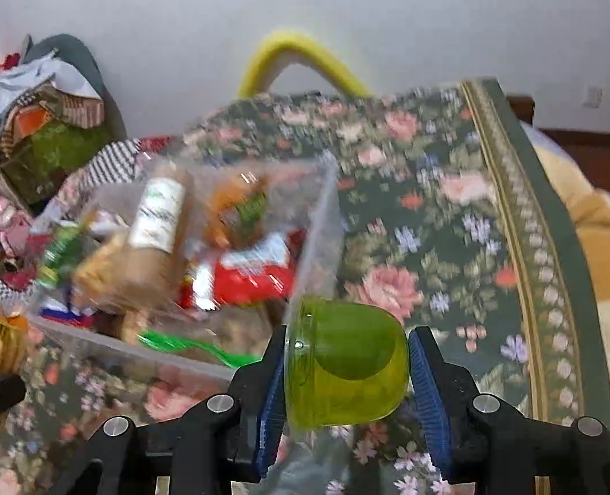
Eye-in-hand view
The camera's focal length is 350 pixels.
(1) Would the spot at (141, 44) be farther from the viewpoint than the green jelly cup located at (345, 367)?
(A) No
(B) Yes
Solution: B
(2) The spot at (532, 16) further away than the spot at (380, 346)?
(A) No
(B) Yes
Solution: B
(3) What's the distance between the green jelly cup located at (345, 367) and the spot at (107, 79)?
(A) 178.8 centimeters
(B) 115.2 centimeters
Solution: A
(4) camera to the spot at (70, 73) distance pls
(A) 13.2 centimeters
(B) 55.7 centimeters
(C) 114.5 centimeters
(D) 27.1 centimeters
Solution: C
